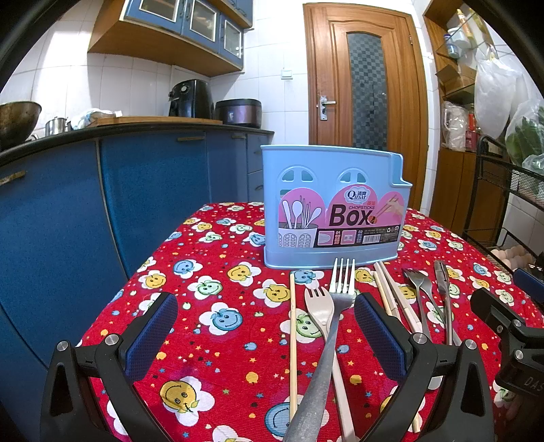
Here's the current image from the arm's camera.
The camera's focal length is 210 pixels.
Estimate how far from the lens point (95, 201) is. No need to be exact.
376 millimeters

Find out if point (198, 145) is farther than 1000 millimeters from the camera
no

Point (132, 331) or point (266, 275): which one is nearer the camera?
point (132, 331)

Which is nearest the camera out of point (346, 274) and point (123, 164)?
point (346, 274)

Give the depth of point (276, 303) relative to the camera. No need to be exact.
195 millimeters

